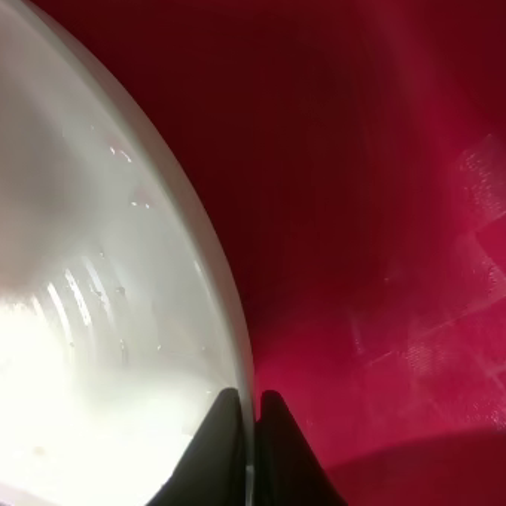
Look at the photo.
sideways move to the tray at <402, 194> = right 2.8 centimeters
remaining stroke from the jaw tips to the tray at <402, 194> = 1.0 centimeters
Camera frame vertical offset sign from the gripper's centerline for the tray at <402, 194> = up
